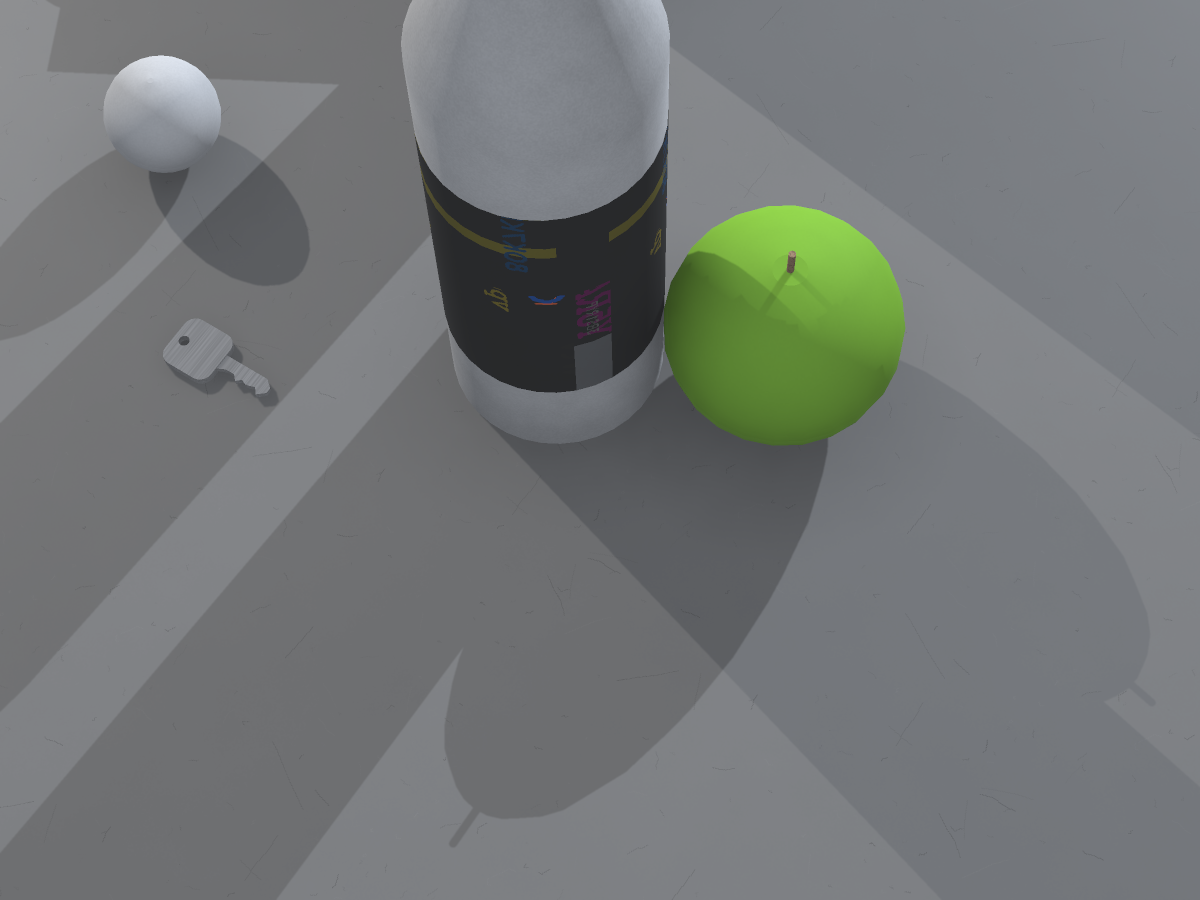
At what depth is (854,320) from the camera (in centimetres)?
70.1

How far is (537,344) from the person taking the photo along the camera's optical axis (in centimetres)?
69.3

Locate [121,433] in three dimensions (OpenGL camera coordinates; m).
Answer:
(-0.170, 0.006, -0.764)

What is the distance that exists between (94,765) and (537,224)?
0.242 metres

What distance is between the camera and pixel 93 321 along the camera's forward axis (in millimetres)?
784

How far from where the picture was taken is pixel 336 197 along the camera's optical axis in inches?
31.70

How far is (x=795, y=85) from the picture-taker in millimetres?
823

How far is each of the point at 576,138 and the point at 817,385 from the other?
0.492ft

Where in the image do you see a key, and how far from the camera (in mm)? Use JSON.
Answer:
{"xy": [209, 357], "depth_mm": 773}

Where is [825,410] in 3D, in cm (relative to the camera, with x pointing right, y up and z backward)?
(7.4, 1.3, -71.0)

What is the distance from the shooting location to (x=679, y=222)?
0.798m

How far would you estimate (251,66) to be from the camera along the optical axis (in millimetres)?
831

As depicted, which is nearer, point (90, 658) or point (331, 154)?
point (90, 658)

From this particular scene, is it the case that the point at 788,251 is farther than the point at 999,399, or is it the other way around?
the point at 999,399

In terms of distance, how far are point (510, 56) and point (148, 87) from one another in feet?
0.814

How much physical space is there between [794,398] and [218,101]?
251mm

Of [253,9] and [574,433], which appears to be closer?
[574,433]

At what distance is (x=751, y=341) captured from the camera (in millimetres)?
698
